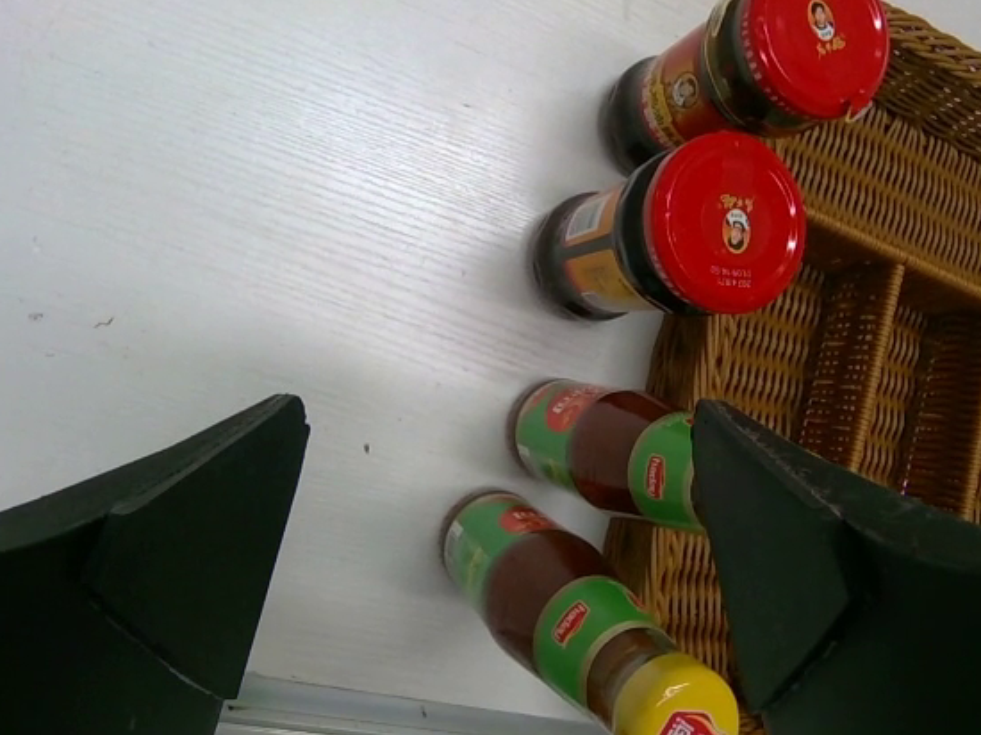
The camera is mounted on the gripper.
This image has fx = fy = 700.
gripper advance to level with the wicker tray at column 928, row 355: 19.0 centimetres.
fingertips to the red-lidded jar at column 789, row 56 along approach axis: 16.2 centimetres.
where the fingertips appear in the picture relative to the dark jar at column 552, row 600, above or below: Above.
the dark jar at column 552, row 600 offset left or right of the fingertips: 1.6 centimetres right.
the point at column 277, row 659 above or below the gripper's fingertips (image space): Below.
